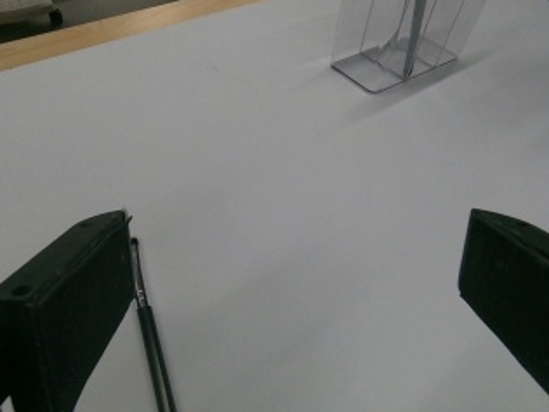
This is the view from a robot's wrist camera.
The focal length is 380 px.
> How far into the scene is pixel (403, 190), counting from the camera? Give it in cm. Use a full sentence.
Relative to the camera, pixel (403, 190) sits at a depth of 26 cm.
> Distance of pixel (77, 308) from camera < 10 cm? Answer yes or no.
Yes
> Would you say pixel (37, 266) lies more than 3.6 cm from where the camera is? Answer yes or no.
Yes
